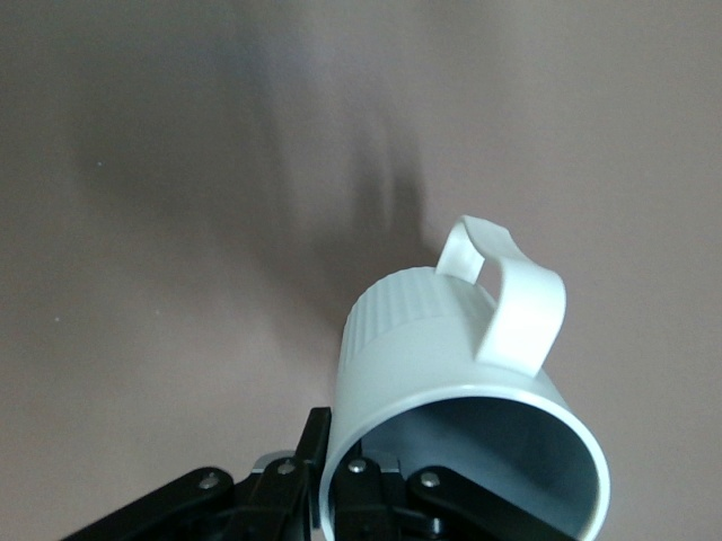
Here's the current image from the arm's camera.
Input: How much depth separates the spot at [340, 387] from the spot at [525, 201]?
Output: Close to 10.2 cm.
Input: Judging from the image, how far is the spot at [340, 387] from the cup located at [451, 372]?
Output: They're about 4.6 cm apart.
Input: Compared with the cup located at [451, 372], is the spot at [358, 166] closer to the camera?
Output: No.
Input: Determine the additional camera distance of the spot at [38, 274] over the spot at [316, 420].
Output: My estimate is 7.8 cm.
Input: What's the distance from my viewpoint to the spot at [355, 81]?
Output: Estimated at 23.8 cm.
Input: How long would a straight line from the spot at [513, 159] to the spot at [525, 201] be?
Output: Somewhere around 2.5 cm.
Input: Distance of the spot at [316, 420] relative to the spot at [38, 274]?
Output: It comes to 18.0 cm.
